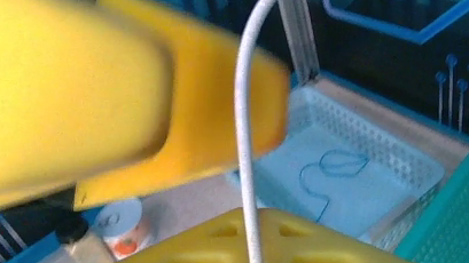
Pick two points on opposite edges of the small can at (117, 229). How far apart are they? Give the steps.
True size ~ 6.8 cm
Endpoints: (101, 236), (147, 219)
Size in pixels = sqrt((147 - 101)**2 + (236 - 219)**2) = 49 px
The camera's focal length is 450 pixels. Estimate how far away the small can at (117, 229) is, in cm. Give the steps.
Distance from the camera = focal length * true size / size in pixels = 450 * 6.8 / 49 = 62.4 cm
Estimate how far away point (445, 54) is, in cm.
68.5
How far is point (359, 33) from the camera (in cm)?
82.6
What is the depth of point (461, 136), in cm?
72.3
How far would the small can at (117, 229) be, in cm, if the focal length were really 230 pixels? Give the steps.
Distance from the camera = focal length * true size / size in pixels = 230 * 6.8 / 49 = 31.9 cm
